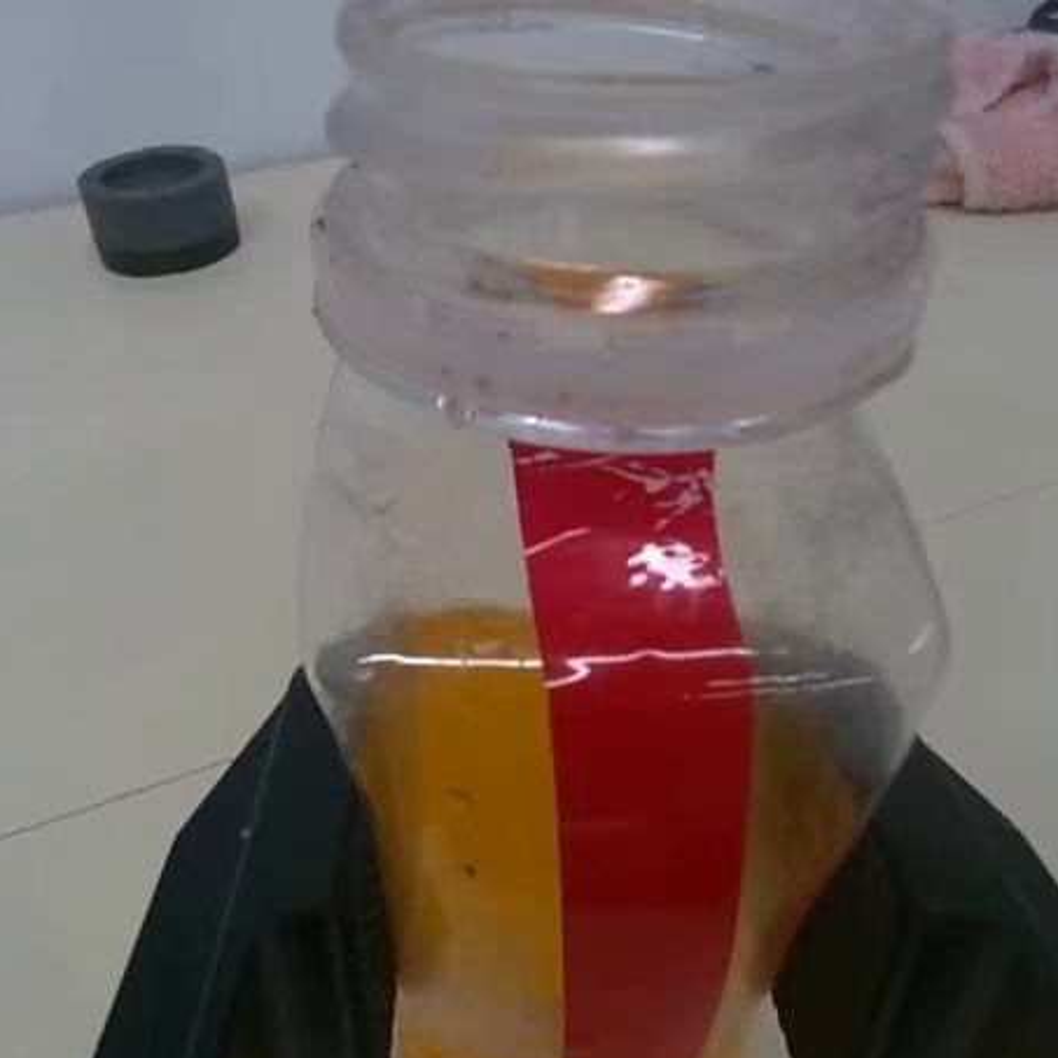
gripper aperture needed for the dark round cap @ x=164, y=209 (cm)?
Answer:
6.1 centimetres
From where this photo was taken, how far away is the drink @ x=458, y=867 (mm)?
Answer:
64 millimetres
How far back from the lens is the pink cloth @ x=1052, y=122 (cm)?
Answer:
40.0 centimetres
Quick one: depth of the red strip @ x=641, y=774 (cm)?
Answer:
5.9 centimetres
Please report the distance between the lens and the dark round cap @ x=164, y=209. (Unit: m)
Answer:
0.379 metres
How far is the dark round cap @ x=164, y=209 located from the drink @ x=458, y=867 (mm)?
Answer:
380 millimetres
